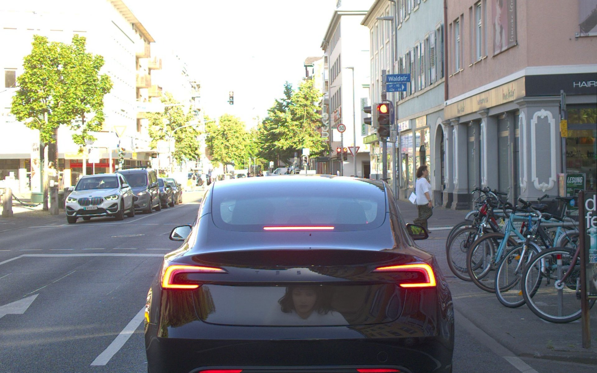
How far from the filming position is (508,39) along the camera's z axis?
30.5 metres

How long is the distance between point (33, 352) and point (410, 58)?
148 ft

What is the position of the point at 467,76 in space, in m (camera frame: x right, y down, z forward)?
(5.97, -3.68, 37.21)

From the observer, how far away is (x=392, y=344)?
18.5 feet

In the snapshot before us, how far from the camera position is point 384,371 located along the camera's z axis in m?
5.71

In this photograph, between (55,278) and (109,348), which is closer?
(109,348)

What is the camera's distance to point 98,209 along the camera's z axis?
34350mm

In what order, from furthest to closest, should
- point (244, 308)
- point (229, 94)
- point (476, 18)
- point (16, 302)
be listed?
point (229, 94) → point (476, 18) → point (16, 302) → point (244, 308)

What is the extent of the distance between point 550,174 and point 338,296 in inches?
875

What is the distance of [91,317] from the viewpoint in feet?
36.0

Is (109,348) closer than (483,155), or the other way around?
(109,348)

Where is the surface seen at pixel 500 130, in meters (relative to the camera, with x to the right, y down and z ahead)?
(6.18, -1.59, 32.27)

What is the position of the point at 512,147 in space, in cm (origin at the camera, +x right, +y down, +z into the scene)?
(654, -106, 3222)

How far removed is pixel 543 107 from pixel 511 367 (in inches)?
784

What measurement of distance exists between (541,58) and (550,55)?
0.23 metres

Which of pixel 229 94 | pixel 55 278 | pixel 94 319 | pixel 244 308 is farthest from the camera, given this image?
pixel 229 94

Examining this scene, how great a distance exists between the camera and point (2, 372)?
8.08 m

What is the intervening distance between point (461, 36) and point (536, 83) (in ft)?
39.0

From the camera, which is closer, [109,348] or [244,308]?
[244,308]

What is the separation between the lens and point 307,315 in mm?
5696

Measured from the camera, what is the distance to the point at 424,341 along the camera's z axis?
5.70 metres

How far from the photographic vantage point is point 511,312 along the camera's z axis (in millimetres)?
10945

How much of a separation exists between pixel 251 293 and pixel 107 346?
3755 millimetres
